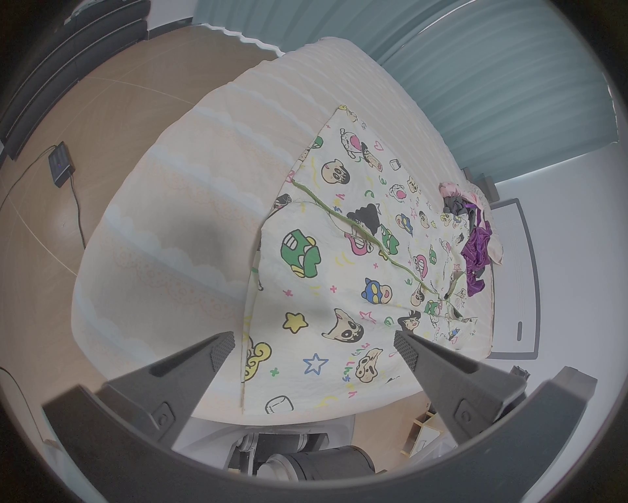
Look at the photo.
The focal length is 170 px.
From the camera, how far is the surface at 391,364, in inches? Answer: Looks like 8.1in.
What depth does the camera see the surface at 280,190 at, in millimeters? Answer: About 170mm from the camera.
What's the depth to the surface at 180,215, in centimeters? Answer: The camera is 11.7cm from the surface at 180,215.
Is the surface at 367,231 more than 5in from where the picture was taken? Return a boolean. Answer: True
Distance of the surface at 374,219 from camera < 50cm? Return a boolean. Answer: True
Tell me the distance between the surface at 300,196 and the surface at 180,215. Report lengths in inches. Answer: Looks like 4.6in.
